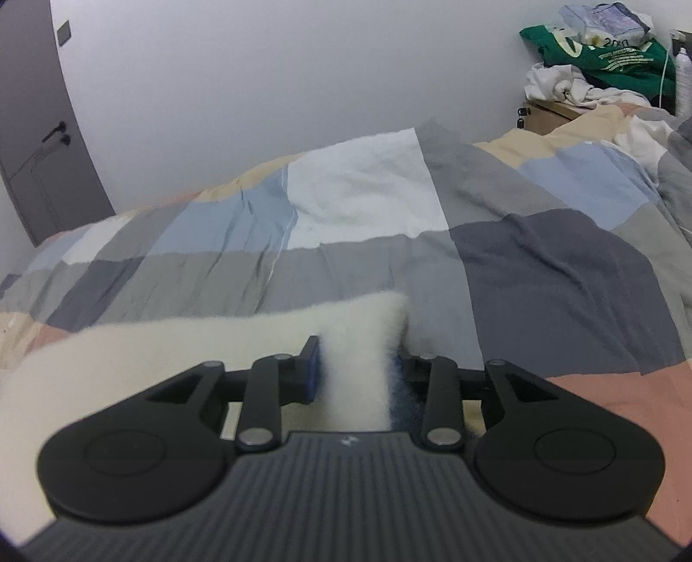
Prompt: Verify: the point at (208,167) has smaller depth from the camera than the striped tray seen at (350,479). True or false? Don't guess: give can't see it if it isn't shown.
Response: can't see it

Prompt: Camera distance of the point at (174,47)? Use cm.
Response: 76.2

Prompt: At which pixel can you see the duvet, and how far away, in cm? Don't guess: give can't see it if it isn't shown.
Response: (540,268), 23.5 centimeters

